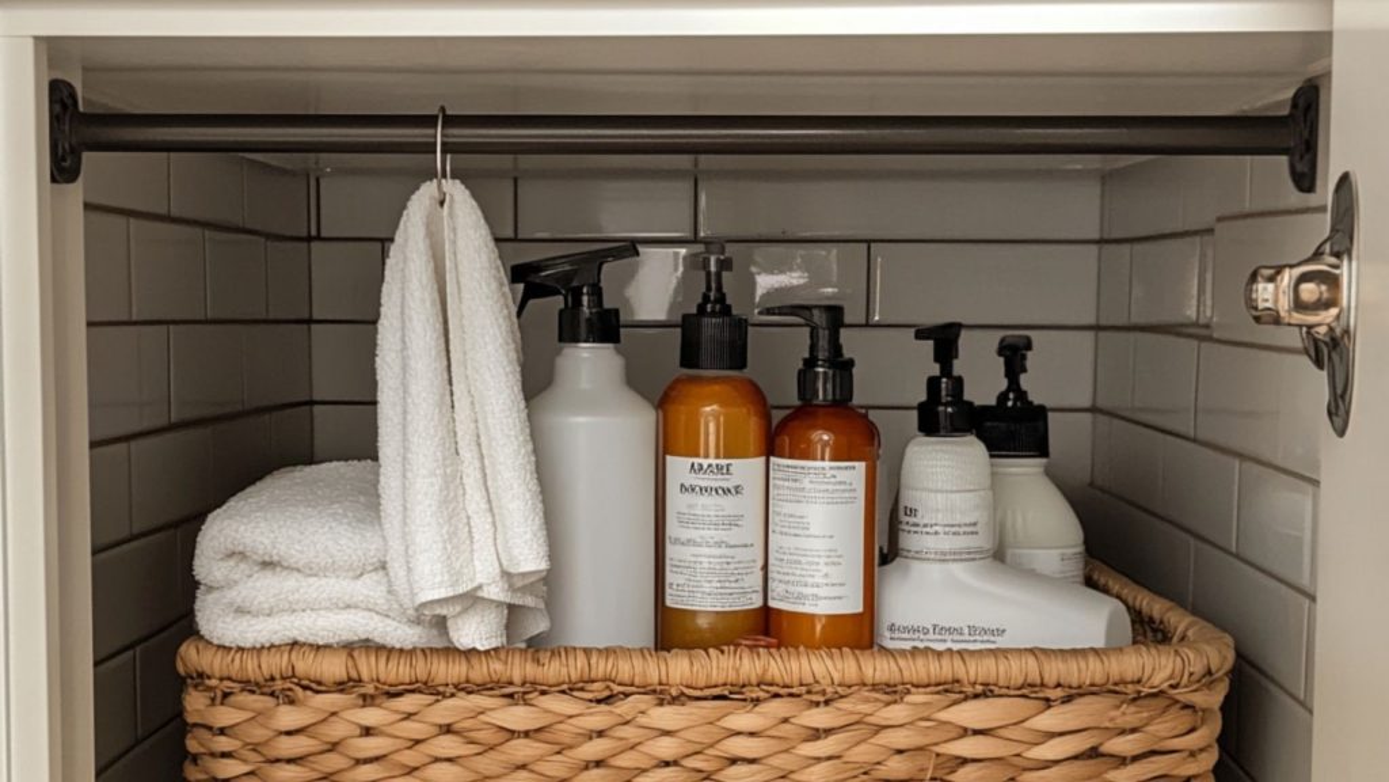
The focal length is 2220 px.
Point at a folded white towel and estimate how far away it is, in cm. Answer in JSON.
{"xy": [456, 432], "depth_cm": 112.6}
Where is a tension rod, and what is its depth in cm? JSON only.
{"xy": [681, 137], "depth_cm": 108.1}
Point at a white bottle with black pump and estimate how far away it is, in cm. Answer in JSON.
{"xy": [592, 463], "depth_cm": 117.7}
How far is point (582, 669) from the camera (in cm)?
112.3
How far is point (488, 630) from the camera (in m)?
1.130
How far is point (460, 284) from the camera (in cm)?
113.5
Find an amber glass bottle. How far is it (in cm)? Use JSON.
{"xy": [711, 482], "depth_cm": 118.1}
